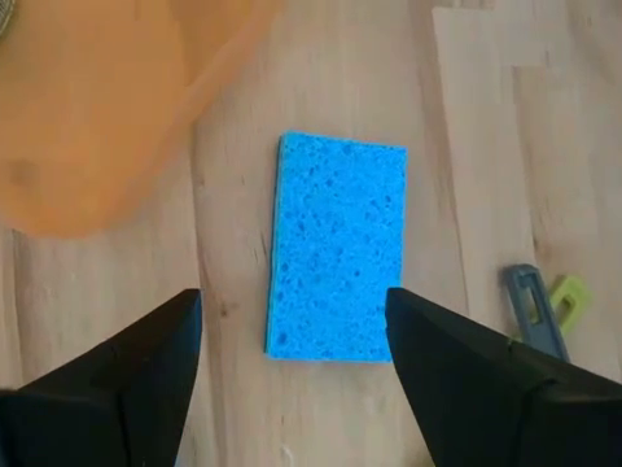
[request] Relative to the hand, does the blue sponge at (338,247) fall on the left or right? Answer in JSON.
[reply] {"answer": "right"}
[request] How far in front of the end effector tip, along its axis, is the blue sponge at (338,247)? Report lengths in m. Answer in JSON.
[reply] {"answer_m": 0.084}
